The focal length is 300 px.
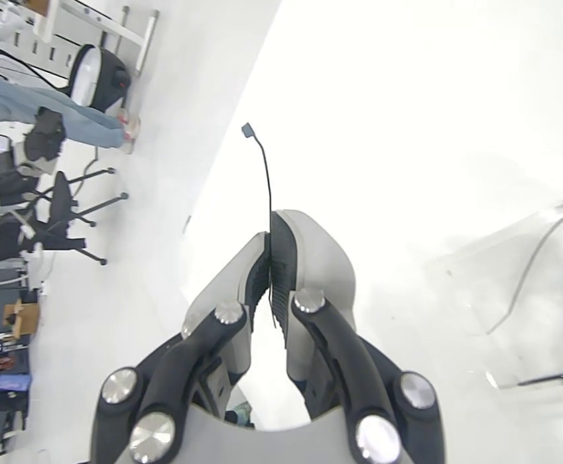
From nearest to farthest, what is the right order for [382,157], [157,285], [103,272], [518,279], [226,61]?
[518,279] → [382,157] → [226,61] → [157,285] → [103,272]

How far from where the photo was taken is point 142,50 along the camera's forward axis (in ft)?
7.156

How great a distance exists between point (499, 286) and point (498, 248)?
2.4 centimetres

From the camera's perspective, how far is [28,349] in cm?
369.8

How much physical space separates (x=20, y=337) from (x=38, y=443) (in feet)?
4.097

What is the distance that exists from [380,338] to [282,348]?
10.9cm

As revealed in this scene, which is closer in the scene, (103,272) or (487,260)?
(487,260)

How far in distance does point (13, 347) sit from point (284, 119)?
483.0 centimetres

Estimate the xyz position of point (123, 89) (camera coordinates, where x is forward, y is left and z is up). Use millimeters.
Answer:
(2308, 1278, 1147)

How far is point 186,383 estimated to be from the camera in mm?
64

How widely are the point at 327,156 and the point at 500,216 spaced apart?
149mm

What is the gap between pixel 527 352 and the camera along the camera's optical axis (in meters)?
0.188

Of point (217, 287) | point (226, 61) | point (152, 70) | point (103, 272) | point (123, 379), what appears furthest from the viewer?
point (103, 272)

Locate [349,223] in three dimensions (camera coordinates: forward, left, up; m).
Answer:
(0.271, -0.060, 0.008)

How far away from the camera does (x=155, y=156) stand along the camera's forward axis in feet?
6.559

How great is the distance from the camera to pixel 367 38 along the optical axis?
10.76 inches

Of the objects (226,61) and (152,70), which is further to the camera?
(152,70)

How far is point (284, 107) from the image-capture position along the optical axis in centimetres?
33.5

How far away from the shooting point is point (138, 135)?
221.1 centimetres

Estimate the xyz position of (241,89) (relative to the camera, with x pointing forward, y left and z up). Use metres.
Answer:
(1.430, 0.199, 0.697)

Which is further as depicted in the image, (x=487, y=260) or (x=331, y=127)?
(x=331, y=127)

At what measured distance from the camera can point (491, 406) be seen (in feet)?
0.647

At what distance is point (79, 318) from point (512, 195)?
137.65 inches
